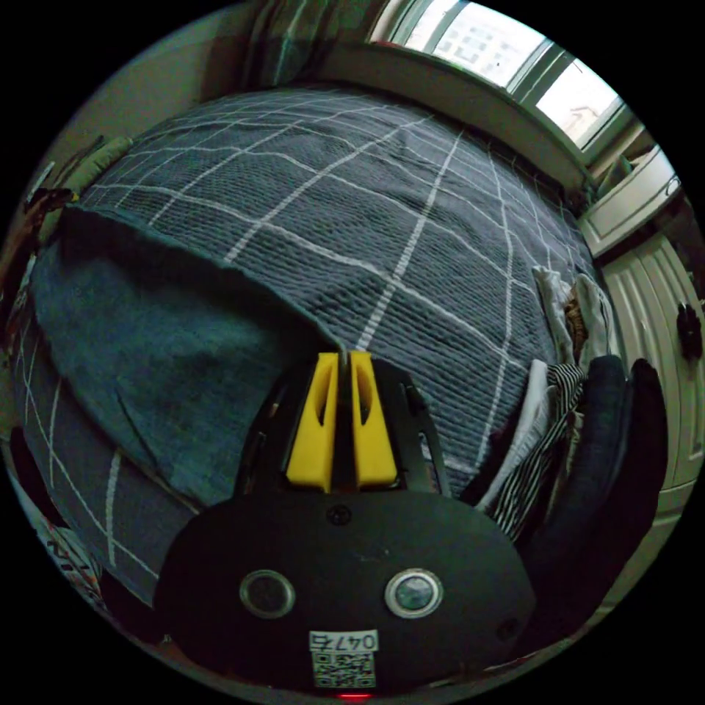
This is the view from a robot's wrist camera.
I want to know how far pixel (x=471, y=361) is from the camera. Answer in inches. Roughly is fine.
=> 9 inches
I want to know how far pixel (x=322, y=209) is from the camera. Answer in inches. Roughly is fine.
=> 10 inches
I want to know how far pixel (x=506, y=416) is from the camera. Answer in inches. Roughly is fine.
=> 9 inches
I want to know how far pixel (x=275, y=187) is from the camera. Answer in inches. Roughly is fine.
=> 9 inches
